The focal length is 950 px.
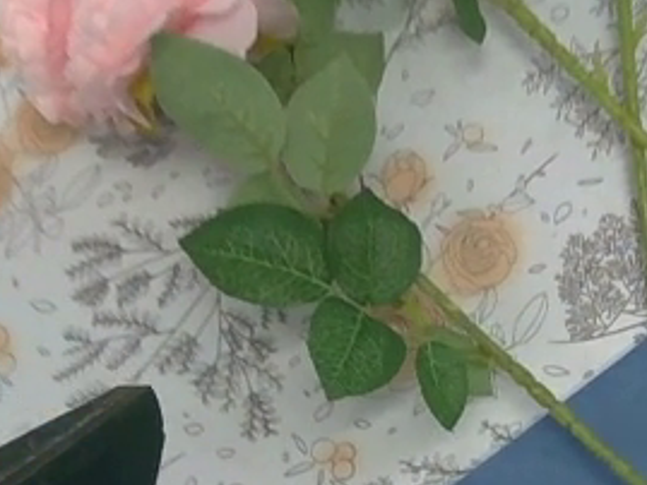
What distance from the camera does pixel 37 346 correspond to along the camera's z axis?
1.229ft

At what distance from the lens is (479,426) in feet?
1.083

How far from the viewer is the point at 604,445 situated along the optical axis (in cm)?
30.6

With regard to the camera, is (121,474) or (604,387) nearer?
(121,474)

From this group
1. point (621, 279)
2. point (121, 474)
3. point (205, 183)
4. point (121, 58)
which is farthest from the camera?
point (205, 183)

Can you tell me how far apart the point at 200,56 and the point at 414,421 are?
14.4 centimetres

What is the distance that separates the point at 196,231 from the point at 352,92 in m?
0.067

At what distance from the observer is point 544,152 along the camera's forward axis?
1.111 feet

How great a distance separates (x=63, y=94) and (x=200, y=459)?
0.140 m

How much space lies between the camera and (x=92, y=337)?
370 mm

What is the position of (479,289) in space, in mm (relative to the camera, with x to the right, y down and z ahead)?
(57, 17, 337)

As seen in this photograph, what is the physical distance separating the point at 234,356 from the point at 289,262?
6.8 cm

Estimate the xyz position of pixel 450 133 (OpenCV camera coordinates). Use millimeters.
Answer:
(48, -40, 348)

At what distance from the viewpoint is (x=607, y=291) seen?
1.070 ft

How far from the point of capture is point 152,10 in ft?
0.982

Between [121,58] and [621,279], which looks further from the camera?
[621,279]

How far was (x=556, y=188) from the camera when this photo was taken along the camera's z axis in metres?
0.336

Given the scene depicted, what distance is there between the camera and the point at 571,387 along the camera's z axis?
325 mm

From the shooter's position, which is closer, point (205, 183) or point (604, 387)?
point (604, 387)

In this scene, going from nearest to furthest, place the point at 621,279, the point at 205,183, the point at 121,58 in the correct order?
the point at 121,58
the point at 621,279
the point at 205,183

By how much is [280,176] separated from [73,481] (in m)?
0.198

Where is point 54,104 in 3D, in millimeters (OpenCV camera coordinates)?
(-95, -49, 356)

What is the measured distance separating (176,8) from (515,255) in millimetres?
141
